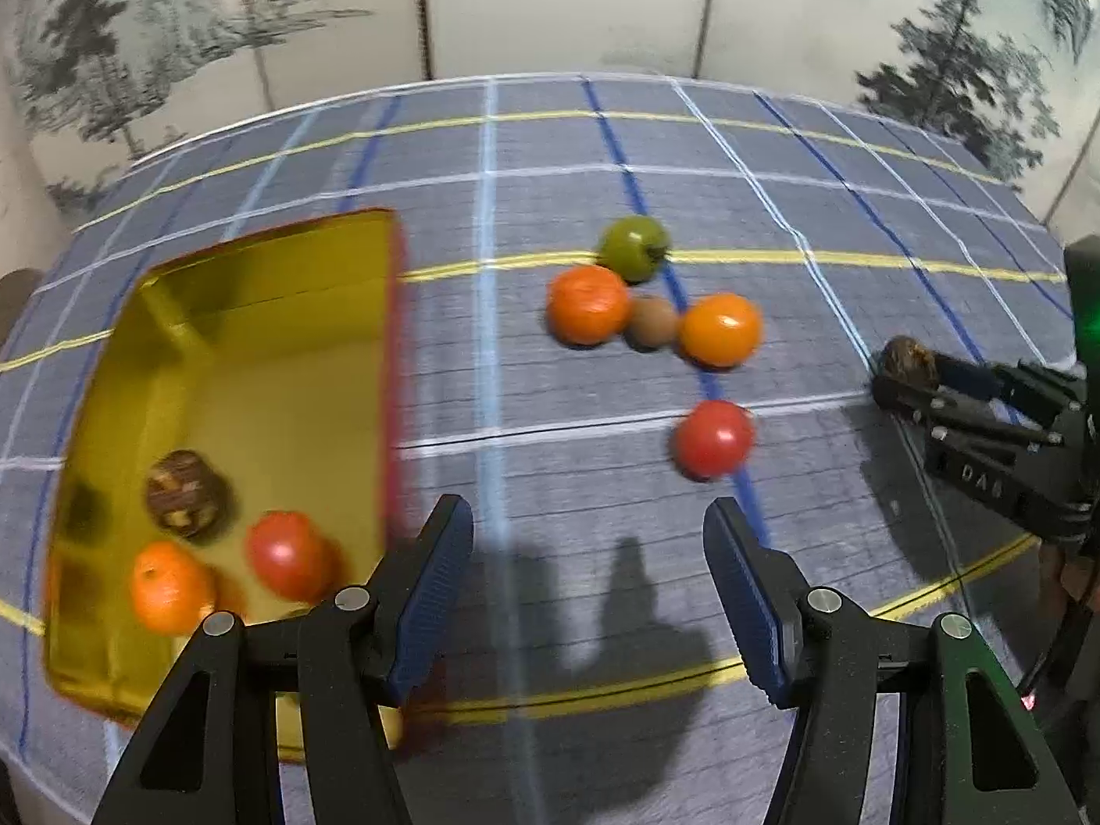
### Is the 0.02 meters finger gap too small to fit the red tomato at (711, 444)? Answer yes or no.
yes

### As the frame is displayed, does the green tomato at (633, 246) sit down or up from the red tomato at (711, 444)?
up

